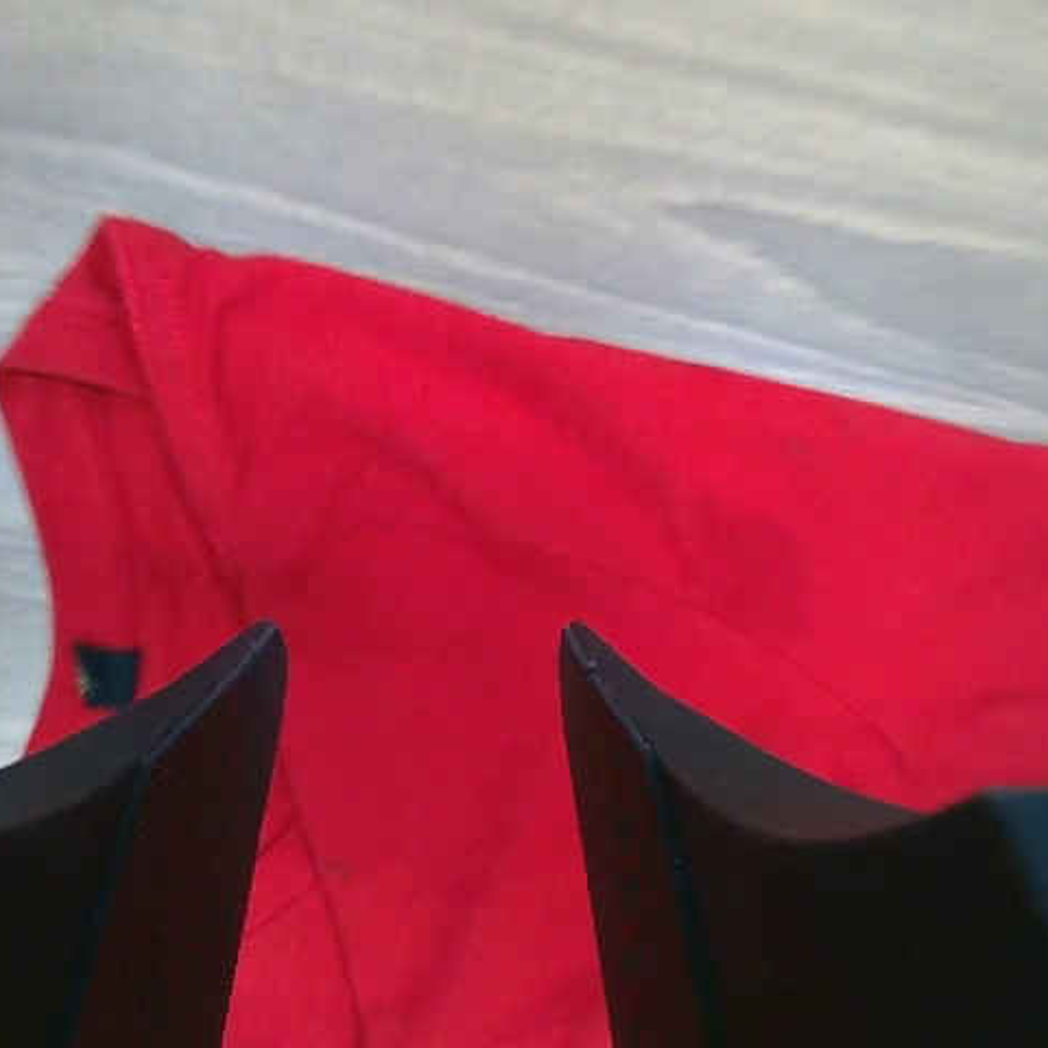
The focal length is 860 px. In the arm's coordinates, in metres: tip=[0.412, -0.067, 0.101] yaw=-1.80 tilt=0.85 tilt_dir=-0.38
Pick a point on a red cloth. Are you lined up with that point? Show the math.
Red cloth: pixel (411, 479)
Where the gripper would land, going straight down: (379, 592)
Error right in the image ≈ 0.008 m
Error up in the image ≈ 0.031 m
Image right, in the arm's axes = (cos(yaw), sin(yaw)) = (cos(-1.80), sin(-1.80)) = (-0.227, -0.974)
Image up, in the arm's axes = (-sin(yaw), cos(yaw)) = (0.974, -0.227)
Move = error right * image right + error up * image up = 0.008 * (-0.227, -0.974) + 0.031 * (0.974, -0.227) = (0.028, -0.015) m
New position = tip + move = (0.412, -0.067) + (0.028, -0.015) = (0.440, -0.082) m
Distance to move = sqrt(0.028^2 + (-0.015)^2) = 0.032 m
Lined up (within 0.02 m)? 0.032 >= 0.02, so no
